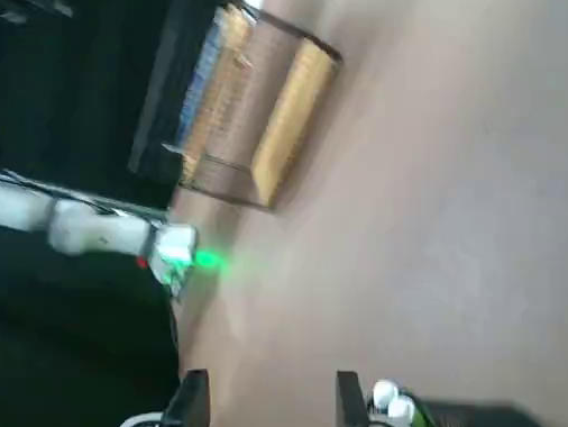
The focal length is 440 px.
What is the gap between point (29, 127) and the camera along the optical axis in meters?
1.62

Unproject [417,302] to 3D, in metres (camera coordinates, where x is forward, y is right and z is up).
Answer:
(0.394, 0.123, -0.083)

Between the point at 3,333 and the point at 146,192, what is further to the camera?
the point at 146,192

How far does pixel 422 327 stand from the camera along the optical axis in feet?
1.24

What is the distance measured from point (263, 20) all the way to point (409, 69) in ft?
0.97

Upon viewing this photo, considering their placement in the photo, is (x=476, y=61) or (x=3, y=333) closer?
(x=476, y=61)

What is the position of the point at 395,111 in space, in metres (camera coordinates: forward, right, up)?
(0.510, 0.131, 0.118)

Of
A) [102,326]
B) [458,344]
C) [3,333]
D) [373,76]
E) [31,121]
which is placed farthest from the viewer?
[31,121]

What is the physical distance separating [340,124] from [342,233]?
177 mm

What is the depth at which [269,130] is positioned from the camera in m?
0.83

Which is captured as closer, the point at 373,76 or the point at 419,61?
the point at 419,61

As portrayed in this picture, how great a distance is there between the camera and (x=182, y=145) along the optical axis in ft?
2.51

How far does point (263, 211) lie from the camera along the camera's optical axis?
2.767 feet

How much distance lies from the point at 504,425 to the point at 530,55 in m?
0.28

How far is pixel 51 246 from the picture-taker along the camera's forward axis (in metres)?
1.28

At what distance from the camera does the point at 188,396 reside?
125 millimetres

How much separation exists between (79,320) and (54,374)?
0.552ft

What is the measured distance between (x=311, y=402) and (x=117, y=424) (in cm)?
64.4

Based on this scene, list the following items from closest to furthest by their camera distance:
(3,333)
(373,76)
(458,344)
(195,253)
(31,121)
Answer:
(458,344)
(373,76)
(3,333)
(195,253)
(31,121)

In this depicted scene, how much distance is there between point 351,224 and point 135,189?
1.50 m

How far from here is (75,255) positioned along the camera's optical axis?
4.263 feet

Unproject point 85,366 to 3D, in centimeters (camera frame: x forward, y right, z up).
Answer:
(103.4, -47.5, -36.8)

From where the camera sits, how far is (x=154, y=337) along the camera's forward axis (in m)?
1.19
